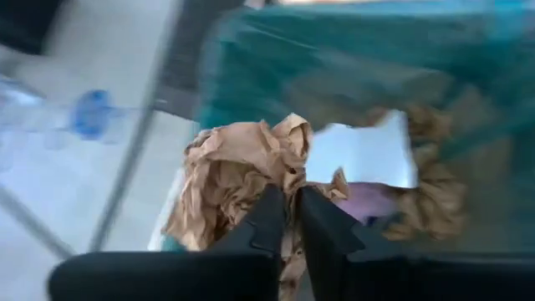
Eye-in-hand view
Question: The purple crumple located at (367, 201) sideways from the fingers: how far? (in meters)
Answer: right: 0.069 meters

Question: What move in the plane perpendicular to the gripper's axis makes the tool tip face the brown paper wad located at (234, 167) head-on? (in meters)
Answer: left: 0.025 meters, up: 0.012 meters

Question: Would the purple crumple located at (367, 201) remain out ahead of the end effector after it moves 0.2 meters forward? Yes or no?
Answer: no

